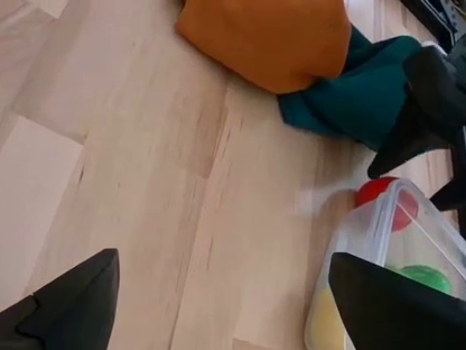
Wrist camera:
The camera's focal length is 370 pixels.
How far does the teal cloth at [350, 106] sit from the gripper fingertips?
(A) 291 mm
(B) 444 mm
=> A
How should I move — left/right, up/down — so the gripper aims at the orange cloth at [277, 39]?
(A) 58 mm to the right, 78 mm up
(B) 58 mm to the left, 78 mm up
(C) 58 mm to the left, 78 mm down
(D) 58 mm to the right, 78 mm down
=> A
Which way, and how far, should the hand shift sideways to be centered on the red tomato?
(A) 176 mm to the right
(B) 176 mm to the left
=> A
